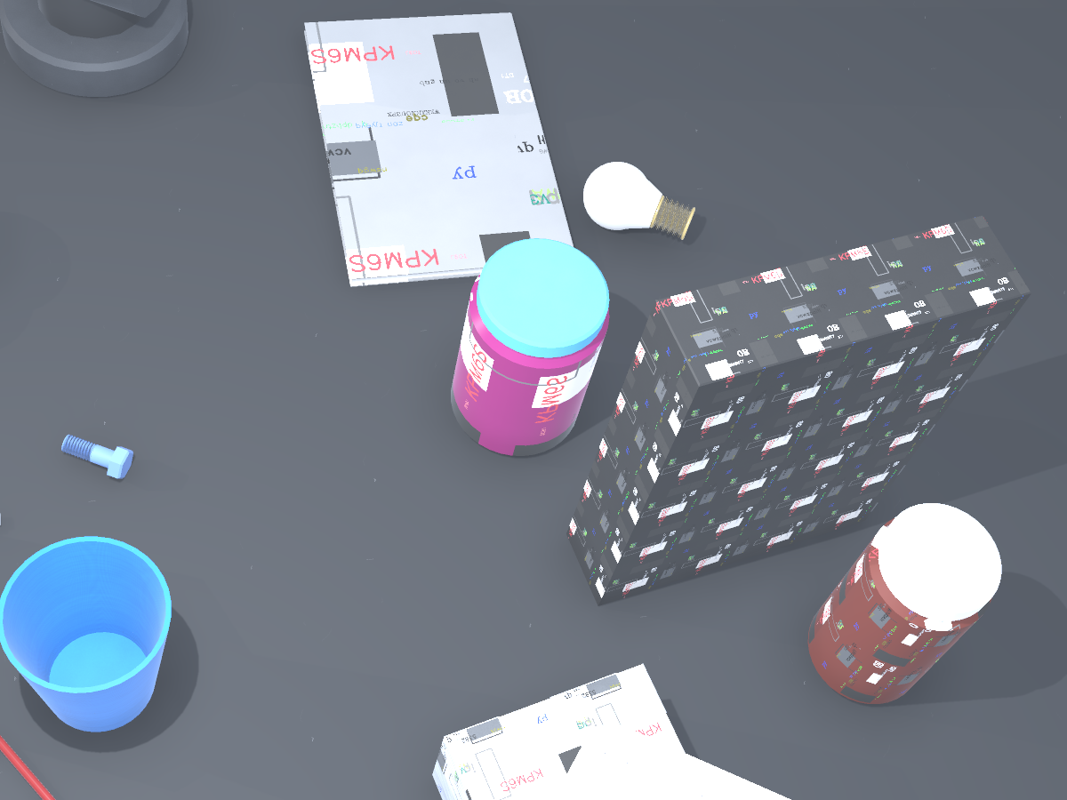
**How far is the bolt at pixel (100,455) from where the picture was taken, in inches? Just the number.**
39.7

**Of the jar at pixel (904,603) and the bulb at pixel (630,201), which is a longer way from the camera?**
bulb

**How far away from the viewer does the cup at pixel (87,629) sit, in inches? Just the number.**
37.6

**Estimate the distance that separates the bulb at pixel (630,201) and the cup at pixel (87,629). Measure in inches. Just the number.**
18.6

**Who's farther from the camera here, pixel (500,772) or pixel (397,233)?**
pixel (397,233)

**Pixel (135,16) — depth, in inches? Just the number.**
45.6

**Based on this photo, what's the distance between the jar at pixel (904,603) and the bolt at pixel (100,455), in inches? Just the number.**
19.6

